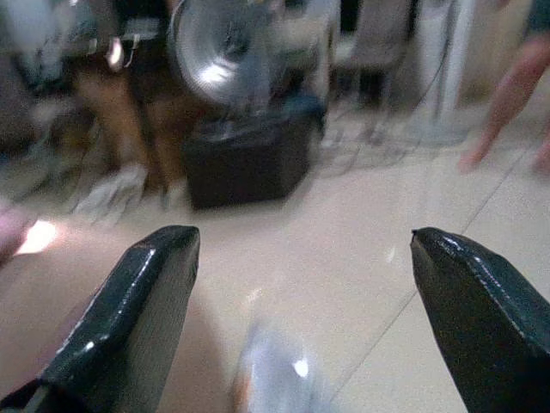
What distance is there between the pillow located at column 271, row 371 and pixel column 429, row 271?
A: 814 mm B: 380 mm
B
Is the pillow located at column 271, row 371 or pixel column 429, row 271 the nearer one?
A: pixel column 429, row 271 B: the pillow located at column 271, row 371
A
In the actual world, pixel column 430, row 240 is how far from pixel column 217, row 55?
A: 691 mm B: 1255 mm C: 2278 mm D: 381 mm
B
what is distance of pixel column 536, row 329 to the camera
A: 42 mm B: 61 mm C: 20 mm D: 29 mm
B
In this picture, how far from the camera is pixel column 430, row 240?
A: 34 mm B: 92 mm C: 56 mm
B
